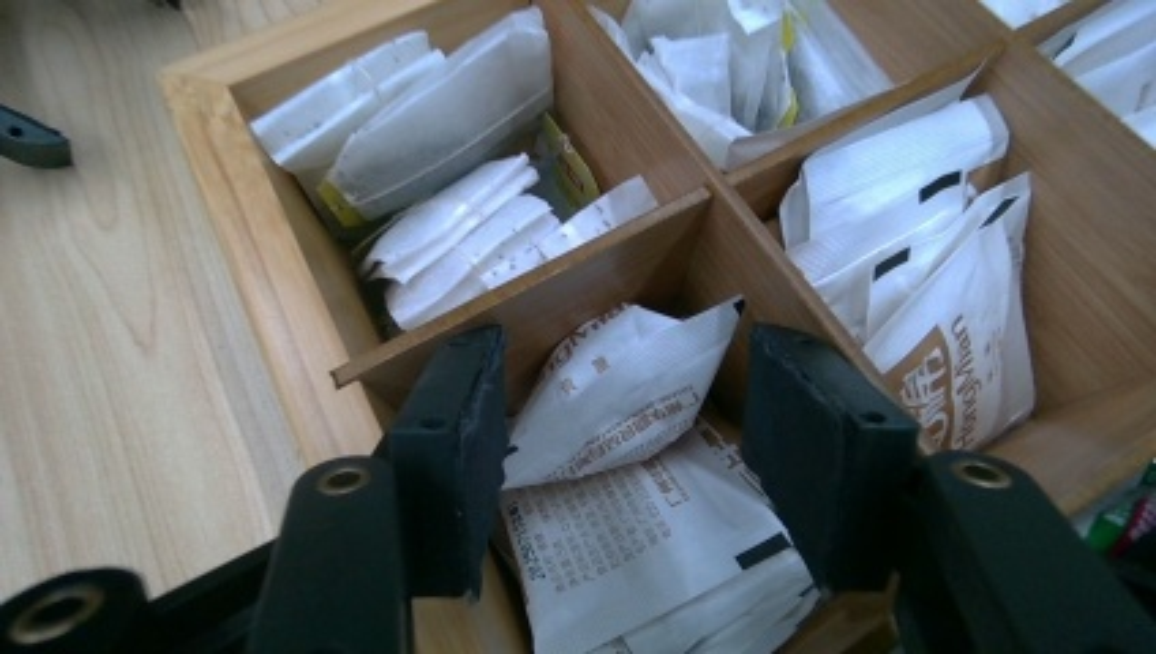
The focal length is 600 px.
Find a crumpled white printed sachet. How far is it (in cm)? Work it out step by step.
Location: (614, 391)
Endpoints: (600, 319), (642, 460)
Apparent size = √((642 - 600)² + (460 - 319)²) = 147 px
Real size ≈ 2.9 cm
Depth = focal length × real size / apparent size = 600 × 2.9 / 147 = 11.8 cm
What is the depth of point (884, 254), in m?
0.111
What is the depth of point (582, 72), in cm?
12.7
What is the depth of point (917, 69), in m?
0.133
